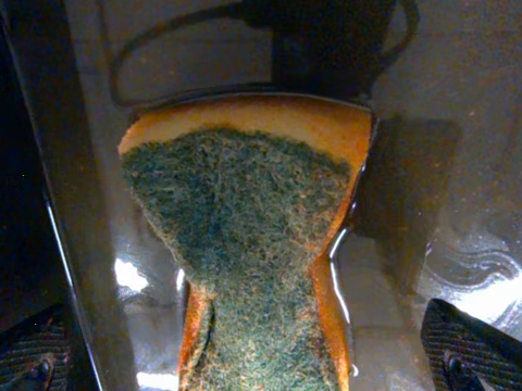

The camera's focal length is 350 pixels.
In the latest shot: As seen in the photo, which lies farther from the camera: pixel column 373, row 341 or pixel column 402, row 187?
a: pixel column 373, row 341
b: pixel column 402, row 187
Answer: a
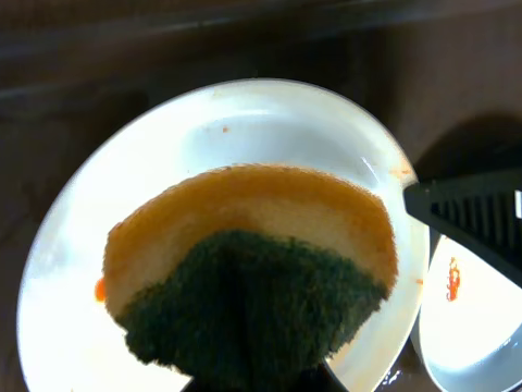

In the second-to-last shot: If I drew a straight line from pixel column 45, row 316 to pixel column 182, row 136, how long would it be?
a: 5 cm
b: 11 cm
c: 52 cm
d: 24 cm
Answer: a
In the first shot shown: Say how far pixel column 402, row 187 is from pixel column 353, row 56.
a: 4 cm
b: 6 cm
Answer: a
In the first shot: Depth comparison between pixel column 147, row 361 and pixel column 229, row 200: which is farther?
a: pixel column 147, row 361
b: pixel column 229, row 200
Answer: a
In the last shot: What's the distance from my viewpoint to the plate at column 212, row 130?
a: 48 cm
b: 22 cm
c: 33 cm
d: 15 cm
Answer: d
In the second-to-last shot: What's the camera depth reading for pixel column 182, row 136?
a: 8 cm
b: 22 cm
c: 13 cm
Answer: a
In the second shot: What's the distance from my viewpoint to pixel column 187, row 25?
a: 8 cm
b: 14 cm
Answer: b
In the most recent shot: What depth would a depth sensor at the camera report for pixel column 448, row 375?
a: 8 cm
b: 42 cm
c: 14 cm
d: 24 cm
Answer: d
